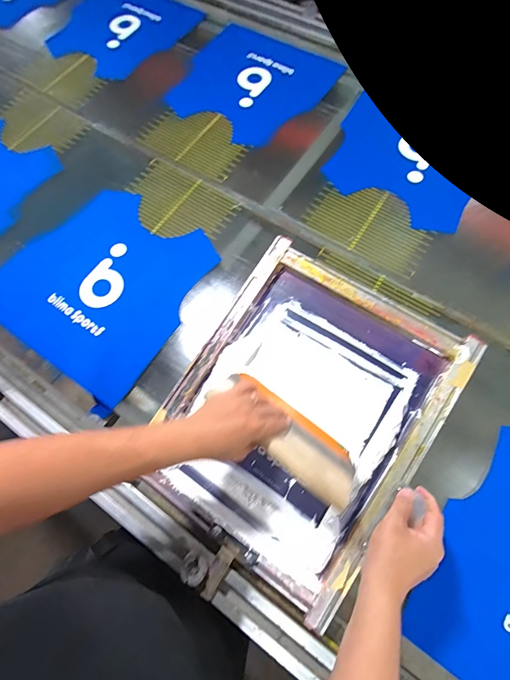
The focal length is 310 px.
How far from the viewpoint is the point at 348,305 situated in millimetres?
573

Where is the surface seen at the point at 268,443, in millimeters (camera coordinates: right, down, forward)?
(18, 145, 437)

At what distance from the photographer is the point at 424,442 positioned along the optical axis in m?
0.486

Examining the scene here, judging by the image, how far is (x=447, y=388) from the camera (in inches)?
19.53

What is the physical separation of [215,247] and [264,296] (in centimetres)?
22.3

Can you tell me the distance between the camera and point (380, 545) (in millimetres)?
388

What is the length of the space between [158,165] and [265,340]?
56.0cm

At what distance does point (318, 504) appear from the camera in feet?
1.670

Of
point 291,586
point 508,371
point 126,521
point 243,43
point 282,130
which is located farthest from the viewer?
point 243,43

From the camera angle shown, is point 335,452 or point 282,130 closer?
point 335,452

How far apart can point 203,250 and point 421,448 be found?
0.585m

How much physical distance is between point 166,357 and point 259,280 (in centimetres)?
23.9

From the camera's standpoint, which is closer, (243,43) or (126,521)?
(126,521)

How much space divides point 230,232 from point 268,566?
2.161 feet

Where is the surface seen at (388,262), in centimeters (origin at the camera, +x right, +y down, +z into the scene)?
(29.4, -17.0, 69.0)

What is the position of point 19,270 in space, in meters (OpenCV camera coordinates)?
(-0.528, -0.156, 0.703)

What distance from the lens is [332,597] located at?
458 mm

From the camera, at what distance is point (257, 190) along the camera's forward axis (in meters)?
0.793

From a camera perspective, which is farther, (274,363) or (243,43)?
(243,43)

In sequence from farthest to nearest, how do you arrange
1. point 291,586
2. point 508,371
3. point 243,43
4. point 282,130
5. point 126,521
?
point 243,43, point 282,130, point 508,371, point 126,521, point 291,586

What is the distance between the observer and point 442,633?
0.461m

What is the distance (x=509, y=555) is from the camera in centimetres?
49.8

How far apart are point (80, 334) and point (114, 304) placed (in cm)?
9.2
